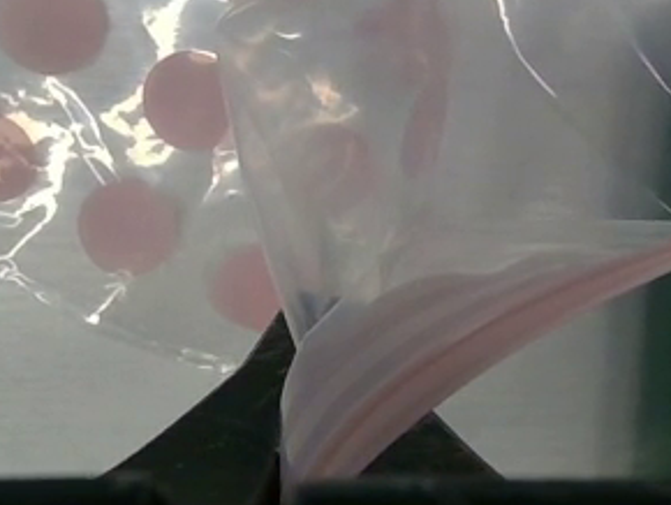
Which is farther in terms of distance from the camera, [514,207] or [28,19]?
[514,207]

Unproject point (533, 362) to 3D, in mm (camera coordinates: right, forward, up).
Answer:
(59, 269, -32)

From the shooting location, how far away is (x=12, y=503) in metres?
0.035

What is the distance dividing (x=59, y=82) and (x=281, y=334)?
0.454 feet

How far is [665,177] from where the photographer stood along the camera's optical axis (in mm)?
247

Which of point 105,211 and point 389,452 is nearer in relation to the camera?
point 389,452

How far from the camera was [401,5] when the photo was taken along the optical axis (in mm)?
233

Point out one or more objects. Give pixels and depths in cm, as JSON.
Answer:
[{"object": "bag", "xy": [116, 40], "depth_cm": 23.1}]

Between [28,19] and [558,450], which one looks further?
[558,450]

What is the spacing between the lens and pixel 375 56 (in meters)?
0.238

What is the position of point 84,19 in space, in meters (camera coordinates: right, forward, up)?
(-0.063, 0.228, 0.059)

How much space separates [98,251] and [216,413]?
165 millimetres

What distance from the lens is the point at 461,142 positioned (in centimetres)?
24.7

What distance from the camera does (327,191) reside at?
0.822ft

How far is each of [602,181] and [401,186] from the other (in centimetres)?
5.6

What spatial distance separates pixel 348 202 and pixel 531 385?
8.0 cm

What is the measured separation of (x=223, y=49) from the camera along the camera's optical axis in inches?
9.18

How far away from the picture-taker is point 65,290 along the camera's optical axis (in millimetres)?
257
